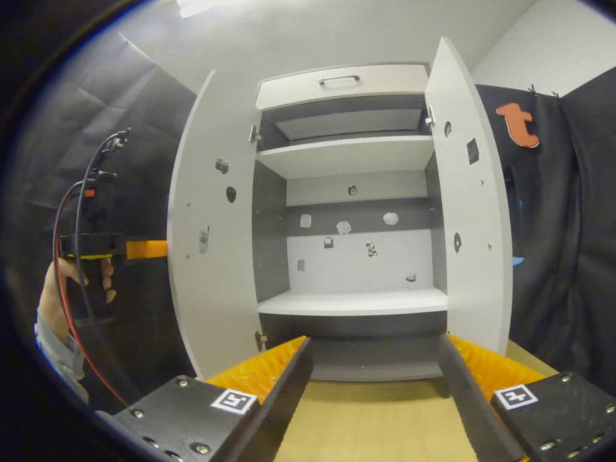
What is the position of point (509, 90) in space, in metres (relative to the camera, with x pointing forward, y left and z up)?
(0.564, -0.762, 0.702)

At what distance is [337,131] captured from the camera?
0.721m

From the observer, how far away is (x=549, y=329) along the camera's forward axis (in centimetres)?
52.3

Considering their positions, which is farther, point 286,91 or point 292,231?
point 292,231

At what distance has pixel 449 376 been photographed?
3.58 inches

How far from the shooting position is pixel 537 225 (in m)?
0.559

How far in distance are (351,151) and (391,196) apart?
257 mm

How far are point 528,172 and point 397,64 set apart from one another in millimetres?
627

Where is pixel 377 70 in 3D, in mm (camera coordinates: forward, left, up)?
(485, -143, 483)

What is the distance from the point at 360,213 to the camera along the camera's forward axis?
74.7cm

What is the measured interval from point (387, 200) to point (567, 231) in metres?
0.716

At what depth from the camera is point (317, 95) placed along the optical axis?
0.539 meters

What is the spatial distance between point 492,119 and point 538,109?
254 millimetres

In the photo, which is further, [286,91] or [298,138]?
[298,138]

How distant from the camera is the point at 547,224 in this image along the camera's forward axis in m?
0.534

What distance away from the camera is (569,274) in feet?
1.576

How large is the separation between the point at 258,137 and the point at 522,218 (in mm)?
896

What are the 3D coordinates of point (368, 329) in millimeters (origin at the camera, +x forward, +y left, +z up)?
(744, -190, -383)

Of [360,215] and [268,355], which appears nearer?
[268,355]

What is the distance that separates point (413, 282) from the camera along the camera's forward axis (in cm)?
70.7

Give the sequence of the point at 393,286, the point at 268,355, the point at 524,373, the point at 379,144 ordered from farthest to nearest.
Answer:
the point at 393,286, the point at 379,144, the point at 268,355, the point at 524,373

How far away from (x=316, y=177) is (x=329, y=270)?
34.8 centimetres

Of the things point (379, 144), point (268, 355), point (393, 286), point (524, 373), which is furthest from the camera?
point (393, 286)
